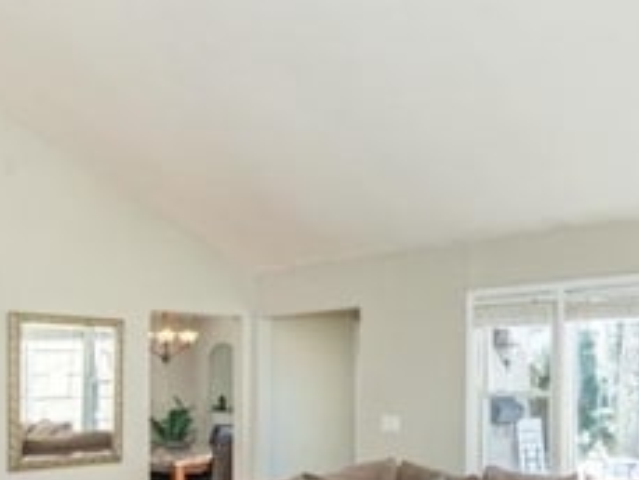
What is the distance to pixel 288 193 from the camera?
507 cm

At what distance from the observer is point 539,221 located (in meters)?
4.50

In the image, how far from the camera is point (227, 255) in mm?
6296

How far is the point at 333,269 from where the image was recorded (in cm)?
593

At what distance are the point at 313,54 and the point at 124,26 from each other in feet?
3.14

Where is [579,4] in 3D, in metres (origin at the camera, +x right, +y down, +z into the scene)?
(0.98, -0.86, 2.90)

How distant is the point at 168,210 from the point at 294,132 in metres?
1.79

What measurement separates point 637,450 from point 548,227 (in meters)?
1.43

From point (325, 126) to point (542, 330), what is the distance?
5.84 feet

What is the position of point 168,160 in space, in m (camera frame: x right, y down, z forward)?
(-0.86, -0.44, 5.18)

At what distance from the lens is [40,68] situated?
4772 millimetres

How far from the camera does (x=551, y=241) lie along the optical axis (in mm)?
4570

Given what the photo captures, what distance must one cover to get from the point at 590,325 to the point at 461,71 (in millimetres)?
1788

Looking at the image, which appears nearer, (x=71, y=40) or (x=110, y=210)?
(x=71, y=40)

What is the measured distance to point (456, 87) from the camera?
361 cm

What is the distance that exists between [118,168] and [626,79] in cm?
350

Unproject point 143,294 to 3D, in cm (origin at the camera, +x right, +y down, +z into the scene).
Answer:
(-118, 43, 580)

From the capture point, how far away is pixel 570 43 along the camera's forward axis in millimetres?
3103

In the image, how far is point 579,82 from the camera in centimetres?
329

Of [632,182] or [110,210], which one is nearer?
[632,182]
